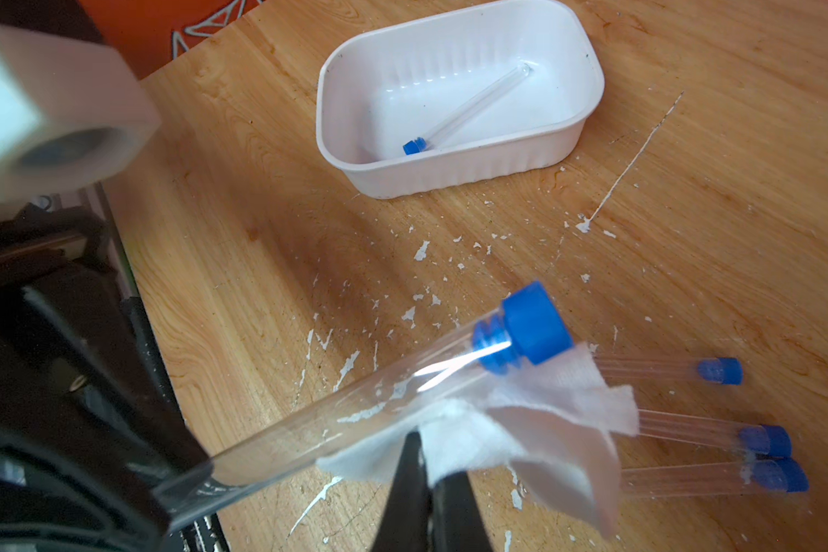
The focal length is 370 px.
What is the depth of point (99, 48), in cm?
9.2
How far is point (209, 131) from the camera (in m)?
0.45
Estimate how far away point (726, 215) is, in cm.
29.9
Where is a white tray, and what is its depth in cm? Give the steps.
Position in the image: (407, 71)
Endpoints: (440, 15), (475, 181)
Size in the image = √((475 - 440)² + (181 - 15)²) = 170 px
Physical size ≈ 17.0 cm
Distance from the camera = focal length · physical size / size in the image = 370 · 17.0 / 170 = 37.0 cm
